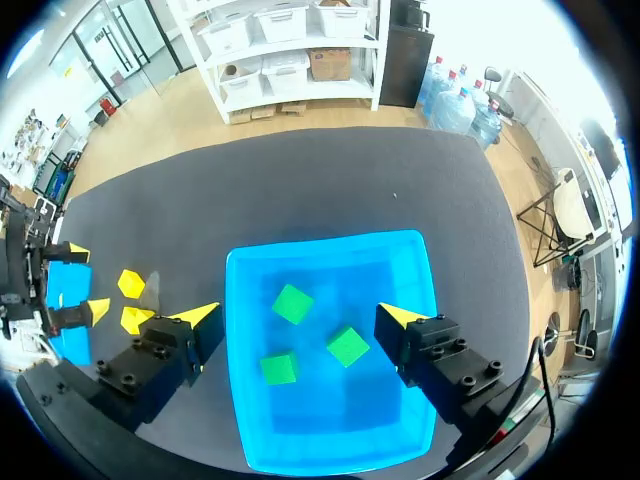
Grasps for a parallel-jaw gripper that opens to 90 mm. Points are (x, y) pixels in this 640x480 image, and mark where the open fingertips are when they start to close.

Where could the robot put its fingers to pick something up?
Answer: [[326, 357], [364, 326]]

